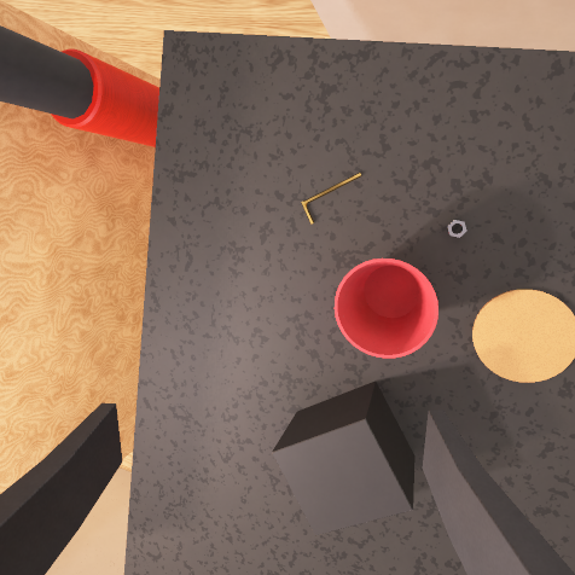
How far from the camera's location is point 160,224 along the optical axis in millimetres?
497

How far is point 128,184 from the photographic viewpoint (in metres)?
0.737

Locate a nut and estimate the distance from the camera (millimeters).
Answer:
[463, 228], 377 millimeters

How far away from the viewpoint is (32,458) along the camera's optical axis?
67.7cm

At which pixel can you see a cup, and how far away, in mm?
(385, 308), 421 mm

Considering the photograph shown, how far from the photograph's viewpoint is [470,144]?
368mm

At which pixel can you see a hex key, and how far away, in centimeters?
[325,192], 41.9 centimeters

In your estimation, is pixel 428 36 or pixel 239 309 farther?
pixel 428 36

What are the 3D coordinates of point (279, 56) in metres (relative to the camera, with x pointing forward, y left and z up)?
(0.411, 0.008, 0.246)

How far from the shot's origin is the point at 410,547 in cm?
46.9

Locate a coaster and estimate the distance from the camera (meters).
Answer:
(526, 335), 0.381 meters

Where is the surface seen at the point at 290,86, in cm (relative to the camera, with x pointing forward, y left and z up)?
(41.3, -0.3, 21.5)

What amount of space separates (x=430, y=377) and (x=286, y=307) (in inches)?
6.93

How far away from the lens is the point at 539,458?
1.323ft

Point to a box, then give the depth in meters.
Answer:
(347, 460), 0.379 meters

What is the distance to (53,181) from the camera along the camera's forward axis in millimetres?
593

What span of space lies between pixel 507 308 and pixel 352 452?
0.676ft

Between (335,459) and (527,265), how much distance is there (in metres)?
0.263

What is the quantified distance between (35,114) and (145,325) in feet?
1.068

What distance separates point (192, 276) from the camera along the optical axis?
0.496 metres
